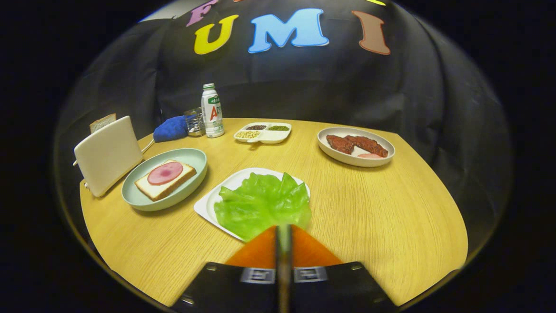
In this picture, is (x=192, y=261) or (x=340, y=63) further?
(x=340, y=63)

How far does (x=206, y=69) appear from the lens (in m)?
0.737

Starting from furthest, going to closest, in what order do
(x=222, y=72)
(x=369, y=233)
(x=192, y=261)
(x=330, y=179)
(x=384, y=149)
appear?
(x=222, y=72)
(x=384, y=149)
(x=330, y=179)
(x=369, y=233)
(x=192, y=261)

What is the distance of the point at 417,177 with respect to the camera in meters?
0.258

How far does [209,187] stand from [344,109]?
606 millimetres

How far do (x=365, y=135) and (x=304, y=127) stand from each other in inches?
8.89

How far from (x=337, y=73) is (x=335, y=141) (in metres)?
0.395

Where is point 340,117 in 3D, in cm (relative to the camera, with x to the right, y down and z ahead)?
(26.4, -19.6, 61.6)

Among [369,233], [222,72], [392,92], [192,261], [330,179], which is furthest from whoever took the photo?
[222,72]

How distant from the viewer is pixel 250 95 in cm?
70.7

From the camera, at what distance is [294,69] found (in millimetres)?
590

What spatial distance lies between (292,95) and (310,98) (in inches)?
3.10

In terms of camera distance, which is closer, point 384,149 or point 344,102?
point 384,149

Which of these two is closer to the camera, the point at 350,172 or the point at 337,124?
the point at 350,172

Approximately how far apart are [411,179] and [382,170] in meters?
0.083

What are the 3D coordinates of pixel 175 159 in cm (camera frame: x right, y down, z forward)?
(-27.2, 0.5, 35.2)

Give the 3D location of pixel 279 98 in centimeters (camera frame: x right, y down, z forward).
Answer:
(0.3, -29.9, 66.2)

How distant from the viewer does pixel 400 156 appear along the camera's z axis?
0.358 metres

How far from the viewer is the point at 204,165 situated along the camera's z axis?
280 millimetres

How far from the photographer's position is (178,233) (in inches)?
6.53

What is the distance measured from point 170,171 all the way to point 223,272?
301 mm

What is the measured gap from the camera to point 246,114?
2.441 ft

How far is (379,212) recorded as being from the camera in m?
0.192
